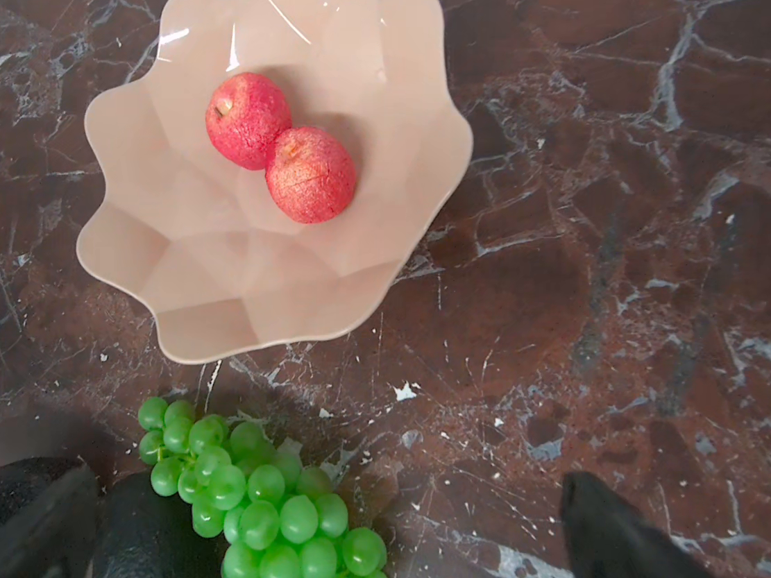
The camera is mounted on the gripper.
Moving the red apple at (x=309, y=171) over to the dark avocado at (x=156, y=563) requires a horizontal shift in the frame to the left.
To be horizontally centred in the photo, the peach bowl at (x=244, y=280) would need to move right.
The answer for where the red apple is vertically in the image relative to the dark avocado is up.
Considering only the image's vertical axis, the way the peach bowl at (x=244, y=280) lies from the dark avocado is up.
